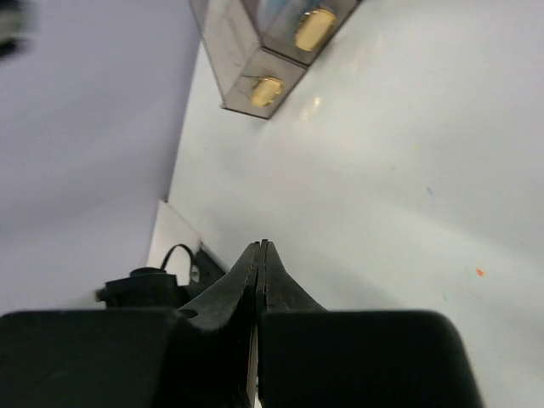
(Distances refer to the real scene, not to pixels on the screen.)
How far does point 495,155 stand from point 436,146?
40 mm

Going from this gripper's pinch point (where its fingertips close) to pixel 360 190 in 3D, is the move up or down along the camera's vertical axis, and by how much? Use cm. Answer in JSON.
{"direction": "up", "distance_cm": 3.3}

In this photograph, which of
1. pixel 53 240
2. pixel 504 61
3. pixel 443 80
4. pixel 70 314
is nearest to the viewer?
pixel 70 314

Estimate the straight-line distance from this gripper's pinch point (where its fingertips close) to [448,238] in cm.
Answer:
15.4

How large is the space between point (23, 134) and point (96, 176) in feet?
0.383

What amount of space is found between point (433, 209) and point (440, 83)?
9.3 centimetres

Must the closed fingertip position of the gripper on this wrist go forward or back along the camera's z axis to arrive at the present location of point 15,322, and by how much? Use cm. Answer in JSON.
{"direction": "back", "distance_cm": 11.5}

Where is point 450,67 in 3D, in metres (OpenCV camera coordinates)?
(0.129, -0.101, 0.241)

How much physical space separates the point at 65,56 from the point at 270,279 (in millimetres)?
546

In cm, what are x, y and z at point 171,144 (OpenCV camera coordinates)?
(-19.0, -11.4, 62.2)

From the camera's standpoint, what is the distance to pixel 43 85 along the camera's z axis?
1.583 feet

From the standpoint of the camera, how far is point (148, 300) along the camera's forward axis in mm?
341

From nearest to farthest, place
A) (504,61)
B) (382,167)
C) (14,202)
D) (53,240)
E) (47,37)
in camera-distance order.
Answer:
1. (504,61)
2. (382,167)
3. (47,37)
4. (14,202)
5. (53,240)

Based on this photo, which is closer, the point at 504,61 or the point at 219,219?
the point at 504,61

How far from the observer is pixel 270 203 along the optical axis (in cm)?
38.8

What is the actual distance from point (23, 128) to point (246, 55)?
376 millimetres

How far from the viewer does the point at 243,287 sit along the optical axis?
9.3 centimetres

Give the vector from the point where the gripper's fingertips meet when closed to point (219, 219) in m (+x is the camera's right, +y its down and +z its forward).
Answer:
(-0.070, 0.000, 0.323)

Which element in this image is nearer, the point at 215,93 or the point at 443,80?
the point at 443,80

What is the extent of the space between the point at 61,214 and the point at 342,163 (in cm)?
48.7

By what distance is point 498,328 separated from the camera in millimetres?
207

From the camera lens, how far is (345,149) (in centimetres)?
31.0

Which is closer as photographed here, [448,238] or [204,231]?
[448,238]

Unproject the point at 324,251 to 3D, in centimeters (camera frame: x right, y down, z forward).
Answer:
(4.8, 4.3, 32.1)

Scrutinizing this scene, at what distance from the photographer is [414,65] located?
0.263 metres

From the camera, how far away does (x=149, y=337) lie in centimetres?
3.3

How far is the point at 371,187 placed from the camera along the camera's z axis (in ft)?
0.937
